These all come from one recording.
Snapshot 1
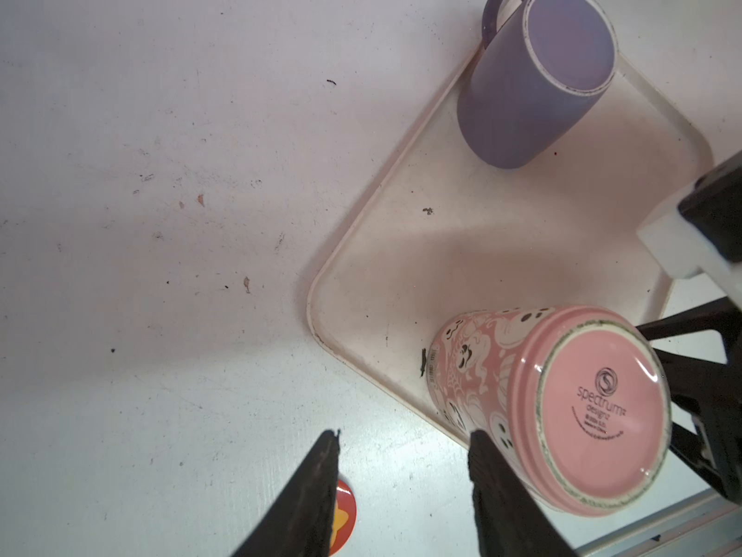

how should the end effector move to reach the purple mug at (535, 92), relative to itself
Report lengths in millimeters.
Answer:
87 mm to the right, 95 mm up and 164 mm forward in the hand's frame.
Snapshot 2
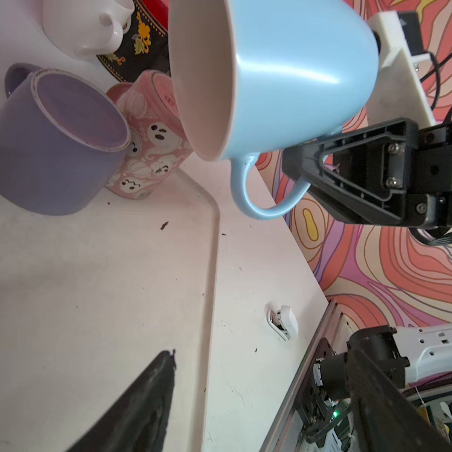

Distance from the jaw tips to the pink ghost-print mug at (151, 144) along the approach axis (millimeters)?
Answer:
205 mm from the fingertips.
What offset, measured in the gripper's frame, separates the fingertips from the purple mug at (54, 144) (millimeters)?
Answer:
147 mm to the left, 53 mm up and 127 mm forward, relative to the hand.
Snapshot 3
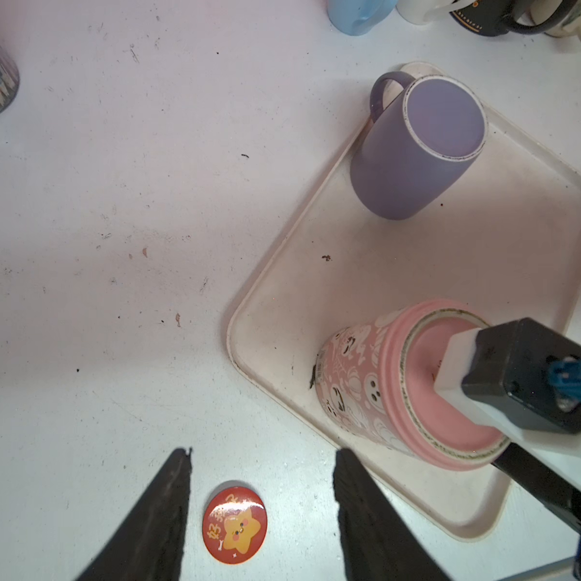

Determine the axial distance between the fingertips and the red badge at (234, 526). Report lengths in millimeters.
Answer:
It's 82 mm.
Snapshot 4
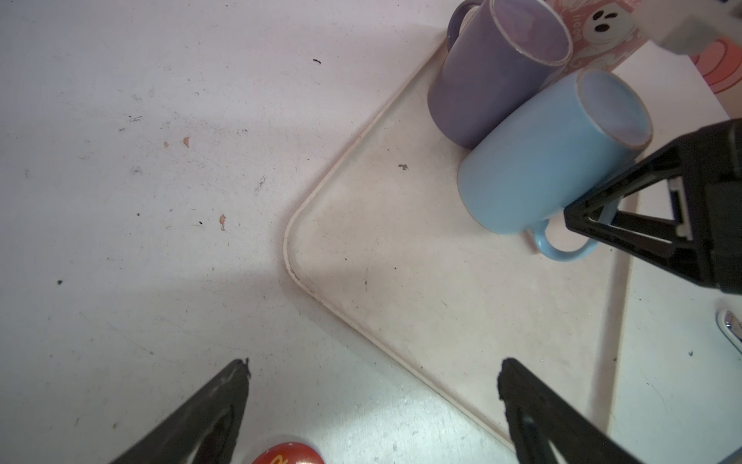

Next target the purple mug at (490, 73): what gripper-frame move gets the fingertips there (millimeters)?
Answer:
92 mm to the right, 97 mm up and 163 mm forward, gripper frame.
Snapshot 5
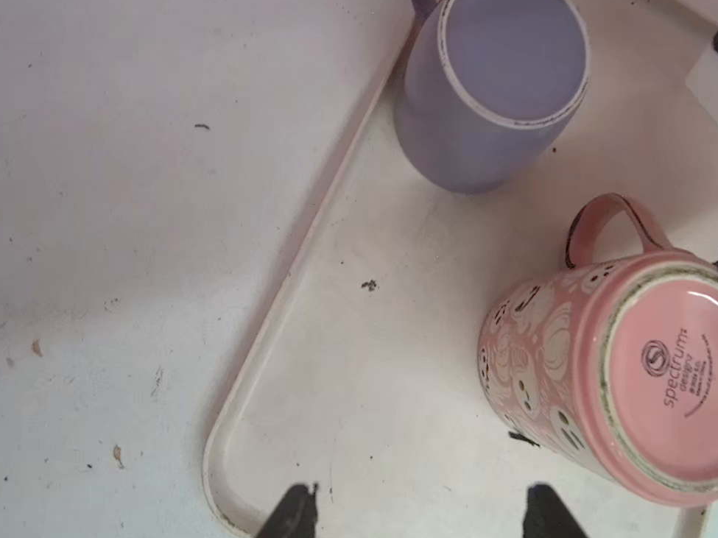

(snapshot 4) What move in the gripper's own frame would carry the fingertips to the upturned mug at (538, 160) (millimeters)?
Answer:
Move 110 mm to the right, 48 mm up and 108 mm forward.
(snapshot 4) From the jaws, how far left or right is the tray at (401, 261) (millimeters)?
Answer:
Something like 24 mm to the right.
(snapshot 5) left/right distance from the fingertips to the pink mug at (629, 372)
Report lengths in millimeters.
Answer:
My estimate is 72 mm to the right.
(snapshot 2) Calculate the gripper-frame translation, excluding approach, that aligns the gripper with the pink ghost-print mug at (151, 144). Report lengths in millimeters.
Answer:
Move 108 mm to the left and 38 mm up.
